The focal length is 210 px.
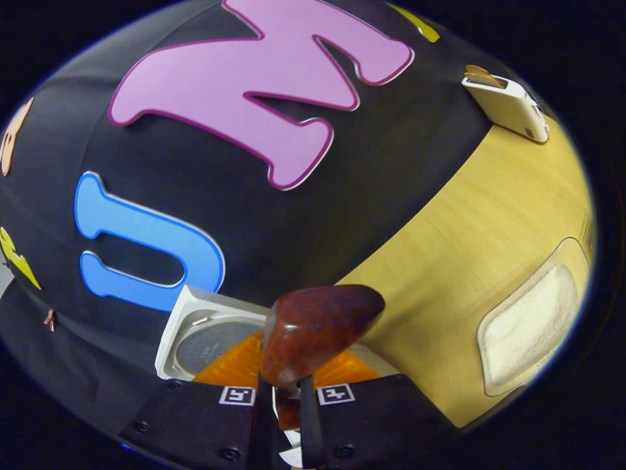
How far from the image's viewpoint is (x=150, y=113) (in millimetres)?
139

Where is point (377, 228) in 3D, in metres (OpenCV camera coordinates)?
(0.138, -0.015, 0.435)

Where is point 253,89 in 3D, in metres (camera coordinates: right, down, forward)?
(-0.054, -0.179, 0.168)

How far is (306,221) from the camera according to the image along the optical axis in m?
0.334

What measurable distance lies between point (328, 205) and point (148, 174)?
265mm

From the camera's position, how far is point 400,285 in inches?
17.59

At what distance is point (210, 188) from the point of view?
23.5 centimetres

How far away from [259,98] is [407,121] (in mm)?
238

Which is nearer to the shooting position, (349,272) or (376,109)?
(376,109)

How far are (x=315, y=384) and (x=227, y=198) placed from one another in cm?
25.1

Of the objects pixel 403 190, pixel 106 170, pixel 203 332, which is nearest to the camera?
pixel 106 170

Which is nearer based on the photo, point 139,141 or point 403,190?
point 139,141

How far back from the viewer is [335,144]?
0.257 metres

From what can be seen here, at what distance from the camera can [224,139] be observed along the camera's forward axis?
7.89 inches

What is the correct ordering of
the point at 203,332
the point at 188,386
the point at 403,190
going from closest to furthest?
1. the point at 188,386
2. the point at 203,332
3. the point at 403,190

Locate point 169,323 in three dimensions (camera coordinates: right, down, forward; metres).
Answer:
(-0.191, 0.139, 0.213)

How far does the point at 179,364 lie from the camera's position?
0.224 m

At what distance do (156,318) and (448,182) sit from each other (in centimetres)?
79.3

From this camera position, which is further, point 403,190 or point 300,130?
point 403,190

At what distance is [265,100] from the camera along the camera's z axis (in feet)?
0.598

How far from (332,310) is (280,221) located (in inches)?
10.27

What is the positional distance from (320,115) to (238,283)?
34.7 centimetres

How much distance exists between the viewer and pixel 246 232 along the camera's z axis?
0.302m
